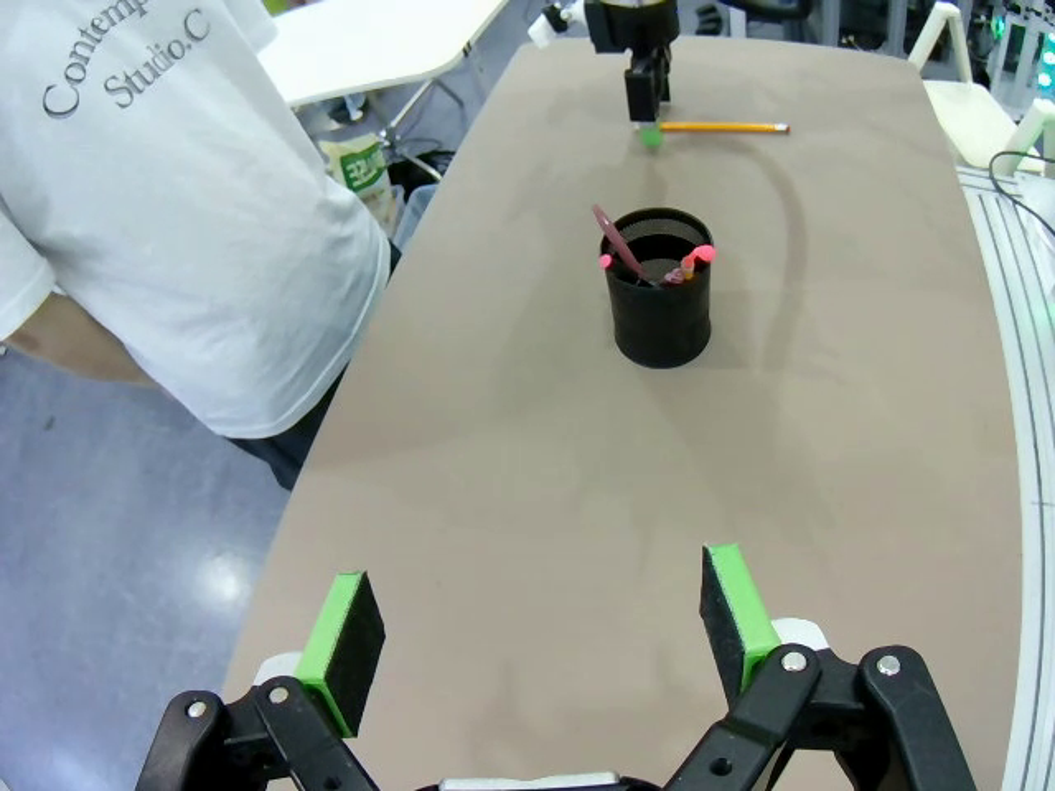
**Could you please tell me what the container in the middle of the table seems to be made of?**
It seems to be made of black metal mesh.

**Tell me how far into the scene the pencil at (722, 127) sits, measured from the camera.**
61.2 centimetres

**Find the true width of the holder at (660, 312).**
7.3 centimetres

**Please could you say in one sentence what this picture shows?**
It shows a robot gripper's view along a tan table with a black pen cup, a yellow pencil and a second robot arm, while a person in a white shirt stands at the left.

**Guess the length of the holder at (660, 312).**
12.8 centimetres

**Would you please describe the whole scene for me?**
A long tan table stretches away from a black gripper with green-edged fingers, and a black cup holding pink and reddish items stands on it. At the far end, another robot arm is over the table beside a yellow pencil. A person in a white T-shirt stands to the left, with white furniture and equipment in the background.

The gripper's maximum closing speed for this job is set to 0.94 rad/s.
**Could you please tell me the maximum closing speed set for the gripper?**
The maximum closing speed is set to 0.94 rad/s.

